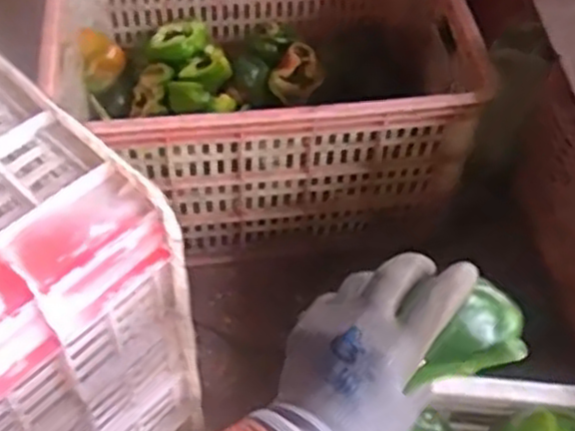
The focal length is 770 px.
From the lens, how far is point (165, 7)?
122.1 cm

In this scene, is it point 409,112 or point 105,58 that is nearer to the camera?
point 409,112

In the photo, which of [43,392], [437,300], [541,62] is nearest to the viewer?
[437,300]

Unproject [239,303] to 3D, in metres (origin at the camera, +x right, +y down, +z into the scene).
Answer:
(-0.066, 0.119, 1.070)

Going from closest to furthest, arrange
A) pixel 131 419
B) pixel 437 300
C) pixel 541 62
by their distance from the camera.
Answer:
pixel 437 300, pixel 131 419, pixel 541 62

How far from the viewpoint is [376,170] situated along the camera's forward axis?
96.5 centimetres

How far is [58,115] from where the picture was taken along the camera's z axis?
0.521 m

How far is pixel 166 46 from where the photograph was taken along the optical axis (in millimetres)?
1148

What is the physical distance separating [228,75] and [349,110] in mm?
341

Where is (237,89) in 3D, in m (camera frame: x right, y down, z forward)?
(-0.076, -0.191, 1.153)

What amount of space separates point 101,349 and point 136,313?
3.2cm

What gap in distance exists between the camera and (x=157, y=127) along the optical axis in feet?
2.782

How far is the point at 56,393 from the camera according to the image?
0.518 metres

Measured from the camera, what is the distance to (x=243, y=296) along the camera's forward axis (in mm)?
1072

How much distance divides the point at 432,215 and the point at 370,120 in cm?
27.0

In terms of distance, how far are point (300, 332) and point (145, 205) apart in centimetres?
12.4

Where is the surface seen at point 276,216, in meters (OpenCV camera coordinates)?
(-0.015, 0.001, 1.020)

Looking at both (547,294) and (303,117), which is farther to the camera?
(547,294)

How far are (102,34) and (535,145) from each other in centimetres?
67.4

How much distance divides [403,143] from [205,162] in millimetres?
240

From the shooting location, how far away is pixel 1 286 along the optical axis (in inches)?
17.31

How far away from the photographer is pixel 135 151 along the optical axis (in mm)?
877
